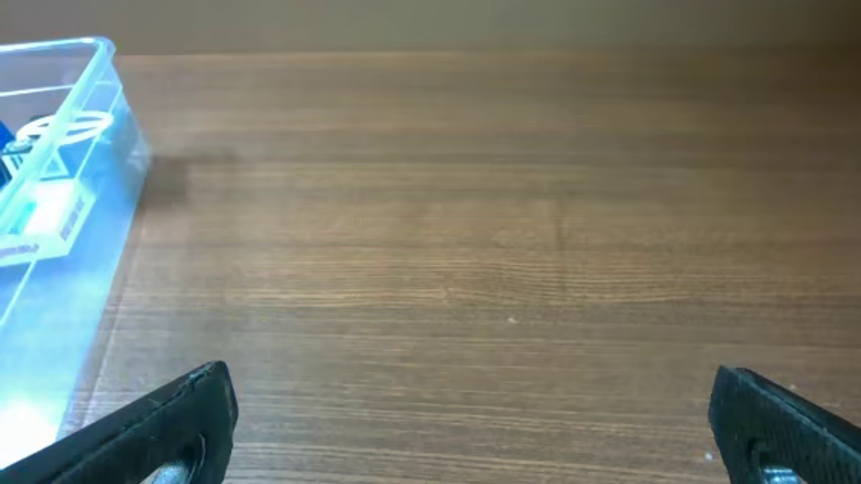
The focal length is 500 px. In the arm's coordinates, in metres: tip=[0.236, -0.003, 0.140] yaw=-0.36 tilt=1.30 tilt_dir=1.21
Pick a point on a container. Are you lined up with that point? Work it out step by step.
Container: pixel (77, 153)
Where the gripper would land if lowered straight down: below the picture
Gap right in the picture ≈ -0.282 m
Gap up in the picture ≈ 0.228 m
Picture right, in the arm's axes = (cos(yaw), sin(yaw)) = (cos(-0.36), sin(-0.36)) = (0.936, -0.352)
Picture up, in the arm's axes = (-sin(yaw), cos(yaw)) = (0.352, 0.936)
Move = gap right * picture right + gap up * picture up = -0.282 * (0.936, -0.352) + 0.228 * (0.352, 0.936) = (-0.184, 0.313) m
New position = tip + move = (0.236, -0.003) + (-0.184, 0.313) = (0.052, 0.310) m
Length of the move = sqrt((-0.184)^2 + 0.313^2) = 0.363 m
Lined up (within 0.02 m)? 0.363 >= 0.02, so no
